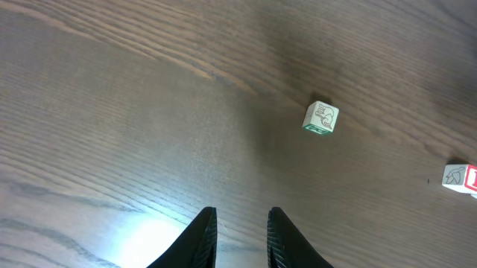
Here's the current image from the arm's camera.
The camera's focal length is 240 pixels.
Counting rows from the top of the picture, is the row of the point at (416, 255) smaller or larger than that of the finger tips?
larger
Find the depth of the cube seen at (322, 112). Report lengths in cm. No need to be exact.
29 centimetres
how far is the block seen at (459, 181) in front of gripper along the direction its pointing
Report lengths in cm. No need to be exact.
17 centimetres
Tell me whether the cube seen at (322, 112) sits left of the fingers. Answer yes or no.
no
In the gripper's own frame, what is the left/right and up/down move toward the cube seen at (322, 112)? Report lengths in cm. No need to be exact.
10 centimetres to the right and 3 centimetres down
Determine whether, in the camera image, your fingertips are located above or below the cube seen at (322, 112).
below
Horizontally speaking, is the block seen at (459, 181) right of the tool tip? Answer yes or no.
yes
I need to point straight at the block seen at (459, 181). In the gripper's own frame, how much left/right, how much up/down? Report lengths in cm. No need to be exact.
27 centimetres to the right and 11 centimetres down
